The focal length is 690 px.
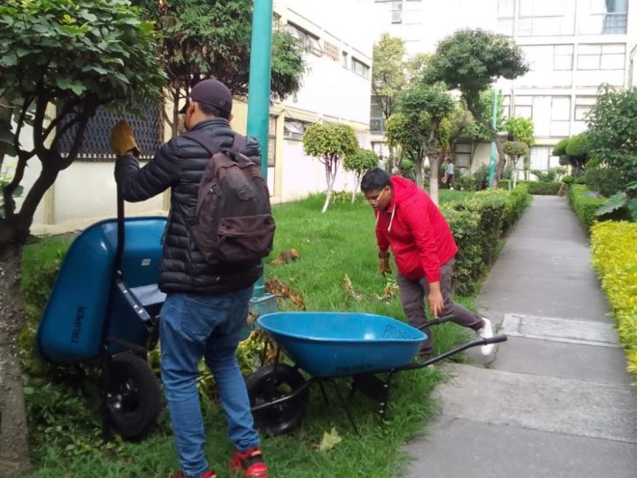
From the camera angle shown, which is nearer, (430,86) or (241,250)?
(241,250)

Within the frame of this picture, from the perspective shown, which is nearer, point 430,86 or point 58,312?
point 58,312

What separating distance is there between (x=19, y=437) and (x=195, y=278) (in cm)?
129

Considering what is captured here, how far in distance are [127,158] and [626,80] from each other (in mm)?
25209

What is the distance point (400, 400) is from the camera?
420 centimetres

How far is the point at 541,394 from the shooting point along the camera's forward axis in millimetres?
4605

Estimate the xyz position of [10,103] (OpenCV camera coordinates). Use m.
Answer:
(-1.53, -0.68, 3.48)

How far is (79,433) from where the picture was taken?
3.75 m

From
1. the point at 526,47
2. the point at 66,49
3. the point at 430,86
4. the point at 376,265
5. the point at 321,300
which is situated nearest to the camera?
the point at 66,49

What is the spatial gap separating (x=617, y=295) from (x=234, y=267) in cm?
405

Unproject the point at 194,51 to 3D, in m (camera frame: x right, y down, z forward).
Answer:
(-1.40, -2.11, 7.87)

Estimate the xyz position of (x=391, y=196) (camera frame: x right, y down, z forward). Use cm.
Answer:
(49, -28, 462)

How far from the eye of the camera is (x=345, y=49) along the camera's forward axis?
78.5 ft

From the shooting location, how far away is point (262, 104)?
5.38 metres

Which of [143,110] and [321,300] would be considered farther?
[321,300]

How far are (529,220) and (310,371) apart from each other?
14.4m

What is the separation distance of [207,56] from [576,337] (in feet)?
16.2

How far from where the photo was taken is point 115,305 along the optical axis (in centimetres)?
365

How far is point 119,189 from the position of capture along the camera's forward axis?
10.5 ft

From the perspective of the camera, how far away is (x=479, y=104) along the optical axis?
2421 centimetres

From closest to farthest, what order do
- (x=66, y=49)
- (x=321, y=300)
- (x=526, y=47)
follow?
1. (x=66, y=49)
2. (x=321, y=300)
3. (x=526, y=47)

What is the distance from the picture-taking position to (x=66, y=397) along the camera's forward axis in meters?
3.91

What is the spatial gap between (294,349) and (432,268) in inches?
53.5
